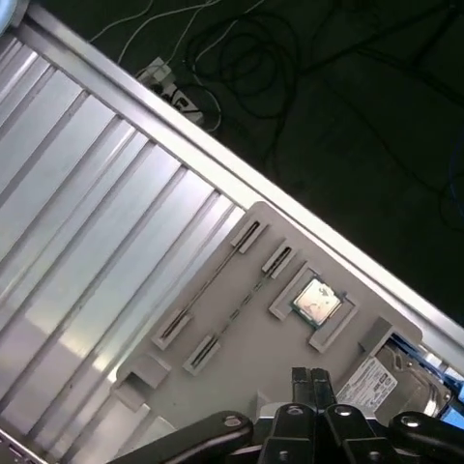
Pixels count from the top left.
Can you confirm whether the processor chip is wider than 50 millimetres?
No.
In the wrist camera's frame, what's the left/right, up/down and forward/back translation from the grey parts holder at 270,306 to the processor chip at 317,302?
Right: 44 millimetres / up: 4 millimetres / back: 0 millimetres.
